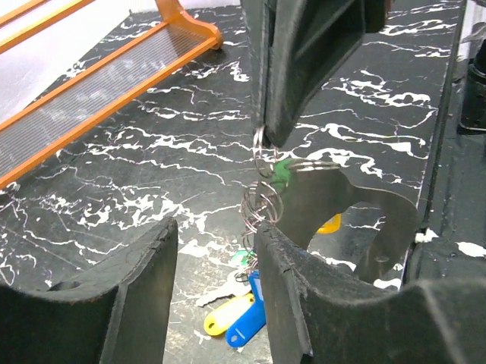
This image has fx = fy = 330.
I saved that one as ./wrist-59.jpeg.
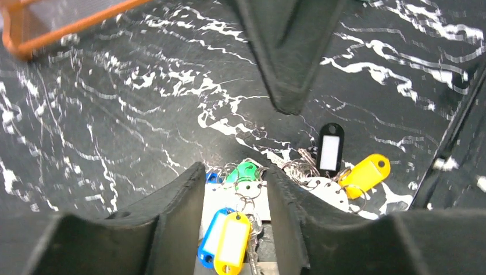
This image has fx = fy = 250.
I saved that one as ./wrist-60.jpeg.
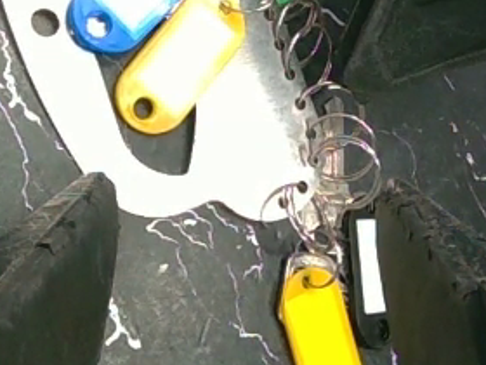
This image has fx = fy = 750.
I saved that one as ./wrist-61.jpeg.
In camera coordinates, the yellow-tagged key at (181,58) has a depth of 212 millimetres.
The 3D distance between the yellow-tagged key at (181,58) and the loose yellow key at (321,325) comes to 90 millimetres.
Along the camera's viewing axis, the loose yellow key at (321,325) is 232 millimetres out.
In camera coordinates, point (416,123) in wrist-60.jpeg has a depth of 240 millimetres.
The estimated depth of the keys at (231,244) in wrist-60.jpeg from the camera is 193 millimetres.
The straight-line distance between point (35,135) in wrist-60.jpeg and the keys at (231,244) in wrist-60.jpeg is 286 millimetres.
